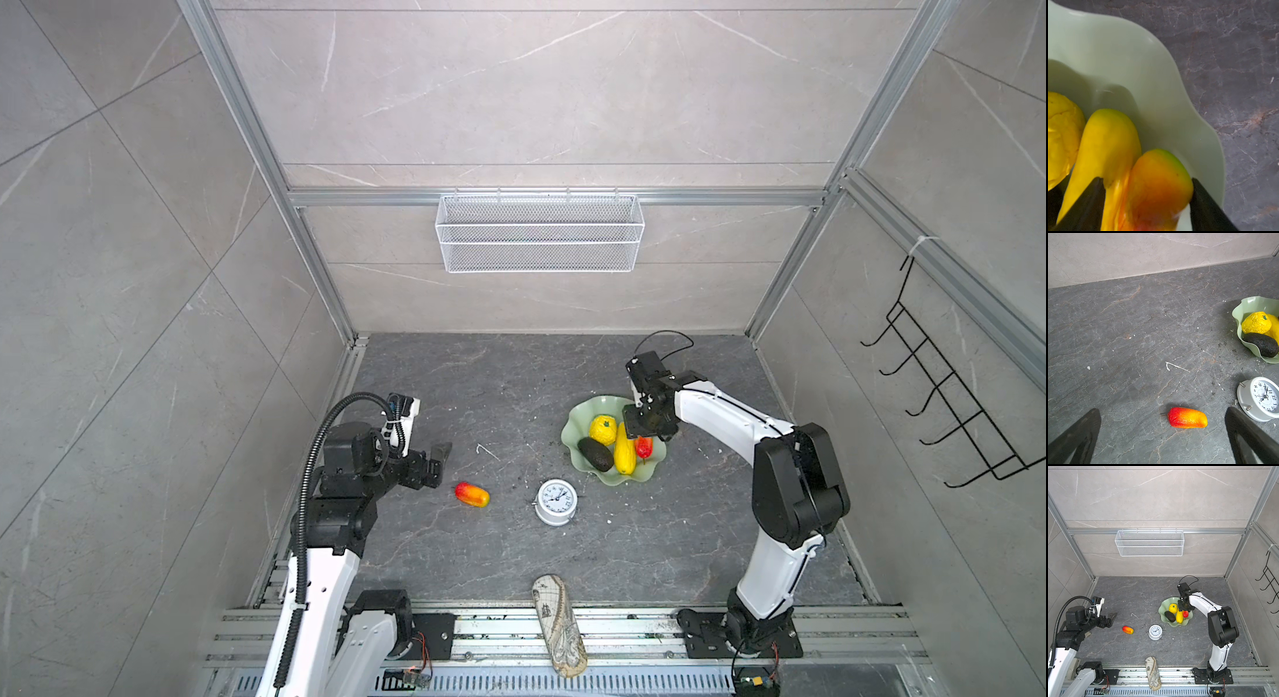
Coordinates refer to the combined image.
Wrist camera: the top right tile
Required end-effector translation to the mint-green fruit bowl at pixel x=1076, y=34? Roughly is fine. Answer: 4 centimeters left, 7 centimeters up and 3 centimeters forward.
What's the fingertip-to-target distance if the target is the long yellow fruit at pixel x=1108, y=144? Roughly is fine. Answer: ~3 centimeters.
